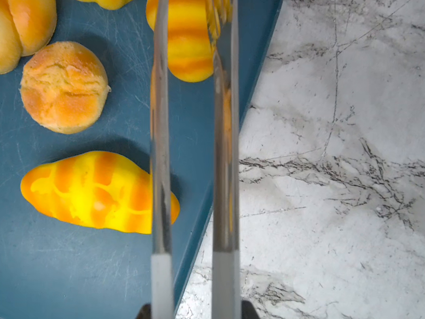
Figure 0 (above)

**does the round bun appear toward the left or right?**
left

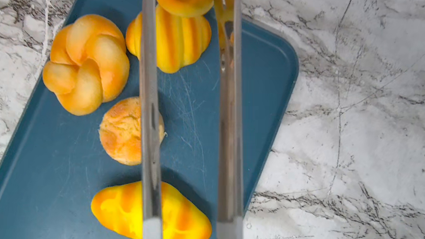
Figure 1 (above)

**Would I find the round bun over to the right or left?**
left

